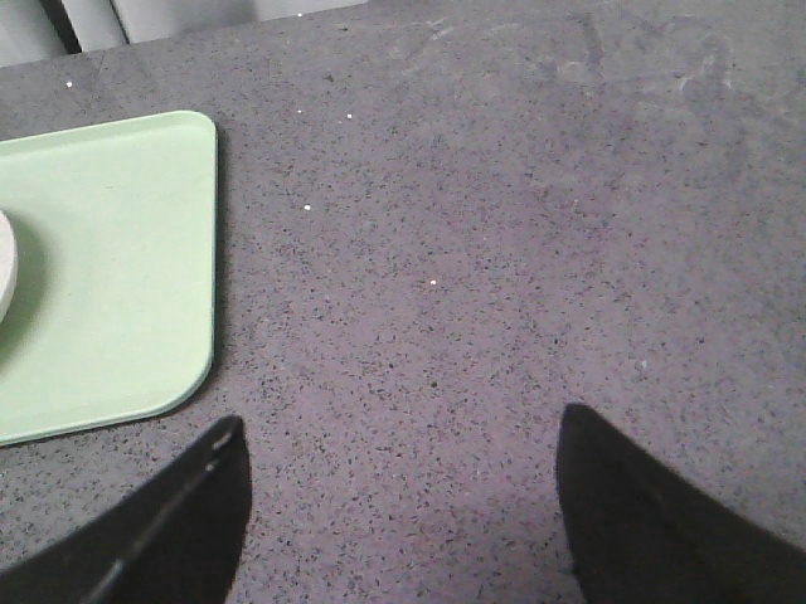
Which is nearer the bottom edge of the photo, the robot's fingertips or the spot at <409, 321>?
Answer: the robot's fingertips
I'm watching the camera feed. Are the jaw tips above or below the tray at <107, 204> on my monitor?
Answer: below
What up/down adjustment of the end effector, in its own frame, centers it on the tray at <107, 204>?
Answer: down 0.031m
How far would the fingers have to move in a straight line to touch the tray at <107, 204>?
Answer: 0.406m
